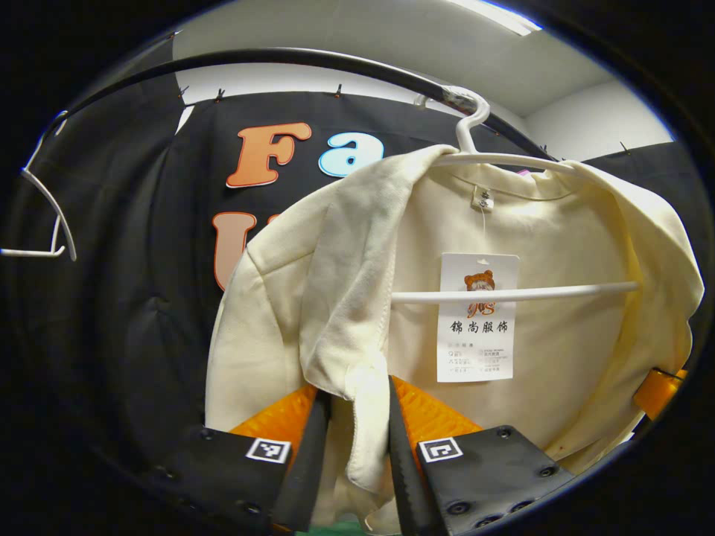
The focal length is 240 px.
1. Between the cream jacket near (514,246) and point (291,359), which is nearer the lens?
the cream jacket near (514,246)
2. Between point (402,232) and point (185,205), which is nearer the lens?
point (402,232)
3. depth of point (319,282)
0.144 metres
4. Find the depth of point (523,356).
0.120 metres
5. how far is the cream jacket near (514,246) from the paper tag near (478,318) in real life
0.060 metres
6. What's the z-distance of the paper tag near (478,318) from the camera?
0.125 metres
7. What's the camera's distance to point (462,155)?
0.127 metres
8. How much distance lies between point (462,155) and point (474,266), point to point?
0.081 metres
